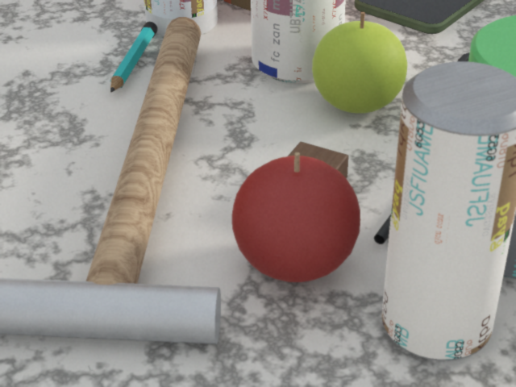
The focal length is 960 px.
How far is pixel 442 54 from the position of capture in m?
0.683

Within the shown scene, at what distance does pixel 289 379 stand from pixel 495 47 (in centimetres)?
18.3

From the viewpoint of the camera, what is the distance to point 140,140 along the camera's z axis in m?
0.555

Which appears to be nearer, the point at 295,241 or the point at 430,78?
the point at 430,78

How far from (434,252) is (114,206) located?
0.183m

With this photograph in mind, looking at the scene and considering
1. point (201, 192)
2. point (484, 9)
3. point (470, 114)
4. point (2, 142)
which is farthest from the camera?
point (484, 9)

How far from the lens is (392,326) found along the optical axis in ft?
1.482

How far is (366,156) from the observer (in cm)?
58.4

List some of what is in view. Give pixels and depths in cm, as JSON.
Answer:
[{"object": "pencil", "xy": [133, 56], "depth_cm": 66.6}, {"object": "hammer", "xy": [127, 238], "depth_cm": 48.7}]

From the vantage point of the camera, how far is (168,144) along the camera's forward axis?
1.854ft

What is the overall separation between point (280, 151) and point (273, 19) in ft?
0.307

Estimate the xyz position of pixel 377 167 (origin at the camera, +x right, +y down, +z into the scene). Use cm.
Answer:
(7.2, -1.6, 57.5)

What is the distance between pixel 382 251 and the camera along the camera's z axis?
0.513 m

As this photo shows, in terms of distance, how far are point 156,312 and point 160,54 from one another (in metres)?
0.248

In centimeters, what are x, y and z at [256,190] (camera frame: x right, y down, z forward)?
(-0.1, -0.1, 46.8)

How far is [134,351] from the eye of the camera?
458 mm

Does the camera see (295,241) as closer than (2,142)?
Yes

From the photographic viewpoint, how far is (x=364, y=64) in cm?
58.4
